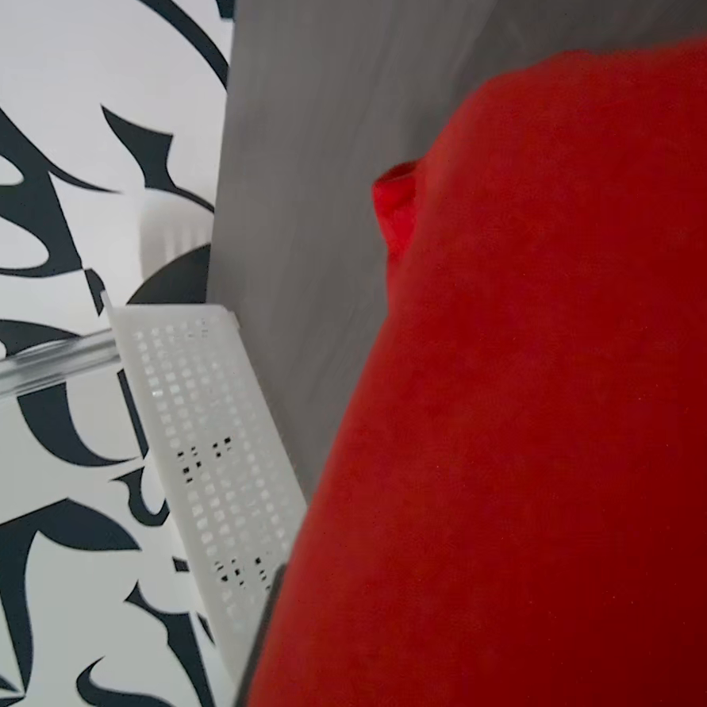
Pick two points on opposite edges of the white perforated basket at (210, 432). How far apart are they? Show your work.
Physical span ≈ 10.1 cm
Edge pixels: (166, 494), (286, 453)
Apparent span = √((286 − 166)² + (494 − 453)²) = 127 px
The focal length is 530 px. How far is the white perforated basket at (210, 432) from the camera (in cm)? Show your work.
Depth = focal length × physical span / apparent span = 530 × 10.1 / 127 = 42.1 cm
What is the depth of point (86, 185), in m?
0.440
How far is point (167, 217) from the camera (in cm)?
51.8
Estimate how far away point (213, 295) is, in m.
0.577
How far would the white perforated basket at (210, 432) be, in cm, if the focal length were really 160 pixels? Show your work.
Depth = focal length × physical span / apparent span = 160 × 10.1 / 127 = 12.7 cm
